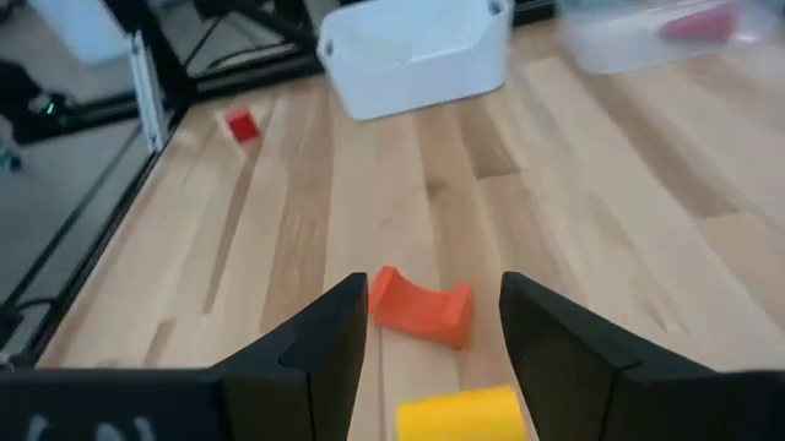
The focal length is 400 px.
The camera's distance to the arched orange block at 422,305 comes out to 0.247 m.
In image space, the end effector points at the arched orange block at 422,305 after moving down.
